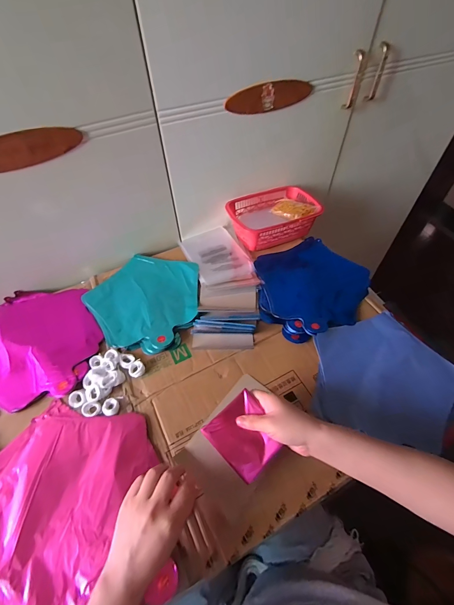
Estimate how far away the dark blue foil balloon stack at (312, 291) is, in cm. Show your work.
Edge pixels: (258, 289), (368, 288)
Actual size ≈ 23.4 cm
Size in pixels = √((368 − 258)² + (289 − 288)²) = 110 px
Focal length ≈ 280 px
Distance = focal length × actual size / size in pixels = 280 × 23.4 / 110 = 59.6 cm
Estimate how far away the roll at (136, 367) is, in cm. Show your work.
Edge pixels: (128, 374), (144, 365)
Actual size ≈ 3.2 cm
Size in pixels = √((144 − 128)² + (374 − 365)²) = 18 px
Distance = focal length × actual size / size in pixels = 280 × 3.2 / 18 = 49.8 cm
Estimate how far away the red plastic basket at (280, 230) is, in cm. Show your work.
Edge pixels: (234, 231), (321, 204)
Actual size ≈ 22.6 cm
Size in pixels = √((321 − 234)² + (231 − 204)²) = 91 px
Distance = focal length × actual size / size in pixels = 280 × 22.6 / 91 = 69.5 cm
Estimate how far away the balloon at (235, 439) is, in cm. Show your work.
Edge pixels: (223, 408), (270, 461)
Actual size ≈ 9.9 cm
Size in pixels = √((270 − 223)² + (461 − 408)²) = 71 px
Distance = focal length × actual size / size in pixels = 280 × 9.9 / 71 = 39.0 cm
